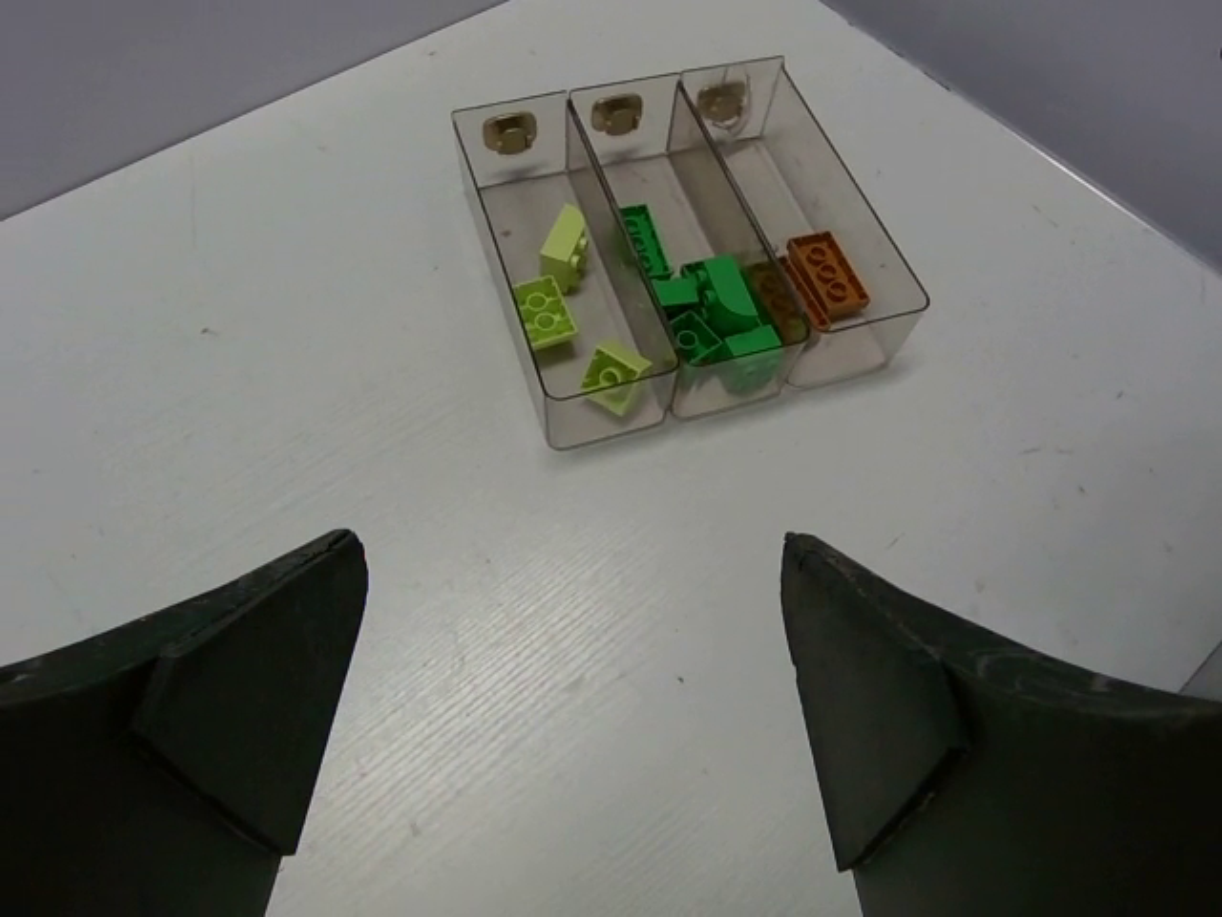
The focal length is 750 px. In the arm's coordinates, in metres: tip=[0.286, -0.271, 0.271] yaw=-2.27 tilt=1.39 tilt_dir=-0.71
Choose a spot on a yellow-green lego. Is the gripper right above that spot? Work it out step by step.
Yellow-green lego: at (562, 256)
Going straight down, the gripper lands at: (553, 749)
Offset right in the picture ~ -0.006 m
Offset up in the picture ~ 0.287 m
Picture right, in the arm's axes = (cos(yaw), sin(yaw)) = (cos(-2.27), sin(-2.27)) = (-0.644, -0.765)
Picture up, in the arm's axes = (-sin(yaw), cos(yaw)) = (0.765, -0.644)
Move = offset right * picture right + offset up * picture up = -0.006 * (-0.644, -0.765) + 0.287 * (0.765, -0.644) = (0.223, -0.180) m
New position = tip + move = (0.286, -0.271) + (0.223, -0.180) = (0.509, -0.451) m
Distance to move = sqrt(0.223**2 + (-0.180)**2) = 0.287 m
Lined up (within 0.02 m)? 0.287 >= 0.02, so no
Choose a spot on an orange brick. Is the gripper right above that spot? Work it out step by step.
Orange brick: at (816, 256)
Going straight down, the gripper lands at: (553, 749)
Offset right in the picture ~ 0.168 m
Offset up in the picture ~ 0.316 m
Picture right, in the arm's axes = (cos(yaw), sin(yaw)) = (cos(-2.27), sin(-2.27)) = (-0.644, -0.765)
Picture up, in the arm's axes = (-sin(yaw), cos(yaw)) = (0.765, -0.644)
Move = offset right * picture right + offset up * picture up = 0.168 * (-0.644, -0.765) + 0.316 * (0.765, -0.644) = (0.134, -0.332) m
New position = tip + move = (0.286, -0.271) + (0.134, -0.332) = (0.420, -0.603) m
Distance to move = sqrt(0.134**2 + (-0.332)**2) = 0.358 m
Lined up (within 0.02 m)? 0.358 >= 0.02, so no
